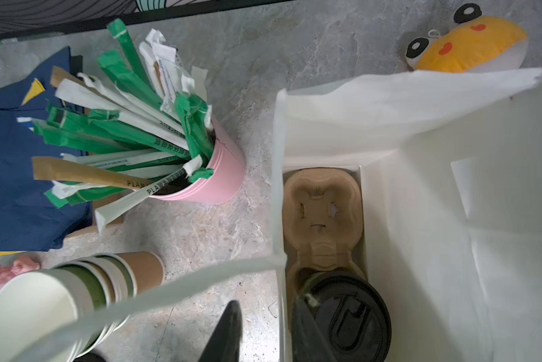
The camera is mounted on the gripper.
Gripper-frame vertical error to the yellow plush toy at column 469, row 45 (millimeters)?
Up by 102 millimeters.
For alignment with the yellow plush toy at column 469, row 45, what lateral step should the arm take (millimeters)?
Right by 255 millimeters.
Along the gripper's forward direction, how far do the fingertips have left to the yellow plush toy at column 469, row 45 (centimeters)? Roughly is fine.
26 centimeters.
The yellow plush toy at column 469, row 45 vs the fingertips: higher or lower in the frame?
Higher.
